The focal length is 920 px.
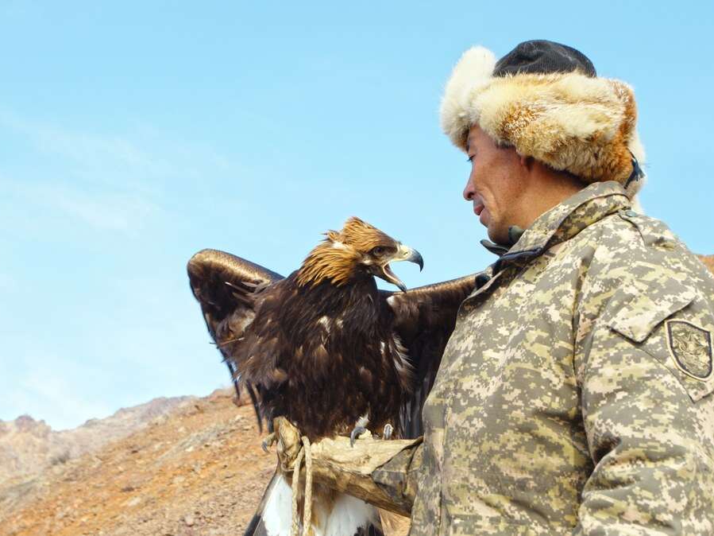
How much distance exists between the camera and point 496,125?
108 inches

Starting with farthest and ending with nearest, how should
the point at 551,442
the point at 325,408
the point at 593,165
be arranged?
the point at 325,408, the point at 593,165, the point at 551,442

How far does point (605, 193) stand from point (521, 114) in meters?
0.34

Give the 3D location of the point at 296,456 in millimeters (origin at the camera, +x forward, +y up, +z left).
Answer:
(4535, -922, 296)

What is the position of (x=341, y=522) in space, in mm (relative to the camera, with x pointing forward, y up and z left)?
(4820, -1327, 83)

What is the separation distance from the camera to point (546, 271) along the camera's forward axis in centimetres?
246

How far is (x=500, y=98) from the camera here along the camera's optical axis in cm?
275

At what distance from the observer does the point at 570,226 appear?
2.52 m

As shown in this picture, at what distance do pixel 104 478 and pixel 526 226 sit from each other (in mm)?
12030

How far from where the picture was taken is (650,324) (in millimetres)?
2112

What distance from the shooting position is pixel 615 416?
2058mm

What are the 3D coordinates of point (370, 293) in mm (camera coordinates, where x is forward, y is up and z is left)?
(5299, -148, -77)

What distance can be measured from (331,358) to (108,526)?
287 inches

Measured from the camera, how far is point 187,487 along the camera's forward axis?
11.5 meters

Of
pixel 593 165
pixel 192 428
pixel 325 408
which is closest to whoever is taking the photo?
pixel 593 165

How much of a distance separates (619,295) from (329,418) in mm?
3156

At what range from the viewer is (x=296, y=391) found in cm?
510

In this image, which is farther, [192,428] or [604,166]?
[192,428]

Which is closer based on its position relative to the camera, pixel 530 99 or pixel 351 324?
pixel 530 99

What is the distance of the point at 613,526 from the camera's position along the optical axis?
6.55 feet

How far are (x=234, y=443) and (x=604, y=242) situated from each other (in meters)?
10.7

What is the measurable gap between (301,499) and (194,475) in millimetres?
7399
